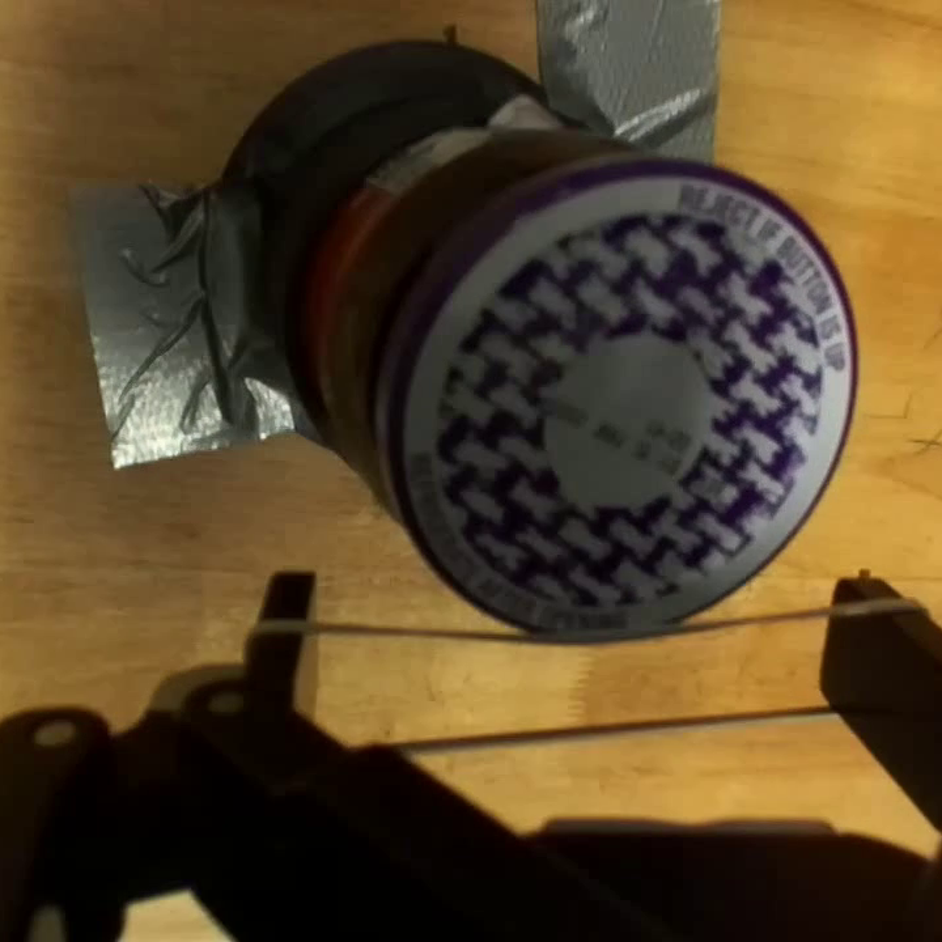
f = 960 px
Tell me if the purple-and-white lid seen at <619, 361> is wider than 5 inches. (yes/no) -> No
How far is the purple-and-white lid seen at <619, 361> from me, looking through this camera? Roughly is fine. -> Around 12 centimeters
